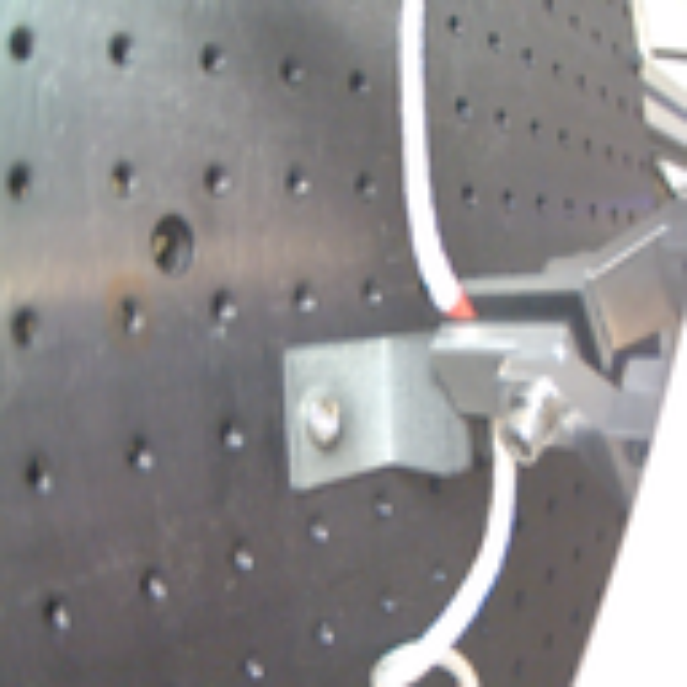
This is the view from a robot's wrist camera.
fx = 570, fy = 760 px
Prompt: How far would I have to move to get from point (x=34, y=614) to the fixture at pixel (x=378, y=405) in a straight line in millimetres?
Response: 102

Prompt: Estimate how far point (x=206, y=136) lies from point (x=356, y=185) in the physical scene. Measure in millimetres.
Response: 53

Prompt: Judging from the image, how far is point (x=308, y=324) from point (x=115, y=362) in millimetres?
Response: 54

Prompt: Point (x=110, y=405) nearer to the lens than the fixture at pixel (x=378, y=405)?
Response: yes

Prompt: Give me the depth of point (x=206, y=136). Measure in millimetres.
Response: 137

